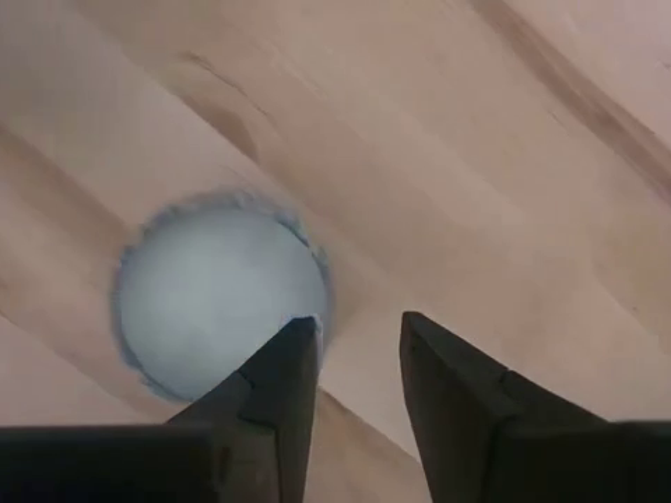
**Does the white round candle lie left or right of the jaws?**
Left.

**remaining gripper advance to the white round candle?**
Approximately 1.6 inches.

